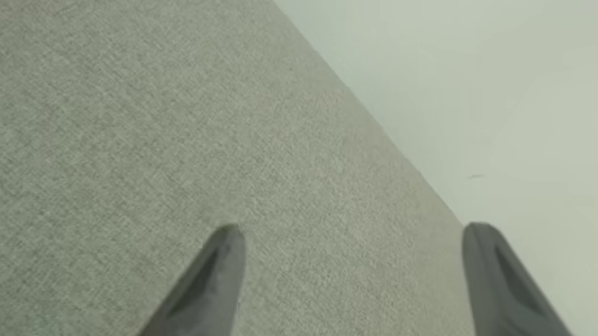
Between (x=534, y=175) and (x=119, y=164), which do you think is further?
(x=534, y=175)

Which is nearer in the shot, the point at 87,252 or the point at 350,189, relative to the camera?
the point at 87,252

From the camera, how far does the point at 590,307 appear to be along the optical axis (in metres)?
0.715

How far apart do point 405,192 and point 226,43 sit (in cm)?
17.1

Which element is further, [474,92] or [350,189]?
[474,92]

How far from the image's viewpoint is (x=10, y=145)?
0.624ft

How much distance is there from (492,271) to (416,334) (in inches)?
8.97

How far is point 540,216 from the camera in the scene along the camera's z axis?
66.8 cm

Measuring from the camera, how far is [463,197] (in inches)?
26.63

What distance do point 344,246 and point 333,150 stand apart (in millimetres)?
81

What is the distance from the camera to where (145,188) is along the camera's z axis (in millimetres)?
219

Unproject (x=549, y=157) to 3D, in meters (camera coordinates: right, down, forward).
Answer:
(0.299, -0.013, 0.632)

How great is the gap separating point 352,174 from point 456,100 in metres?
0.318

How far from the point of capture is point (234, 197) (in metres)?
0.252

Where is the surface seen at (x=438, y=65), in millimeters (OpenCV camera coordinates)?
(156, -113, 610)

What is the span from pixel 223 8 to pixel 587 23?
1.330ft

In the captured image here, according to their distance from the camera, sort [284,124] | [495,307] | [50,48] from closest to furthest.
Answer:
[495,307]
[50,48]
[284,124]

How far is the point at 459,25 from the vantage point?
1.921ft

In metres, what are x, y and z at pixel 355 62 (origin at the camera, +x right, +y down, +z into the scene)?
(0.065, -0.117, 0.626)

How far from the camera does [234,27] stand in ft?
1.145

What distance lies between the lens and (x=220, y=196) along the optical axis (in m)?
0.246

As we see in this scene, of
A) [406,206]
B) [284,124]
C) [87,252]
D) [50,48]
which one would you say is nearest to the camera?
[87,252]

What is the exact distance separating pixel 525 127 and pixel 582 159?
0.081 metres
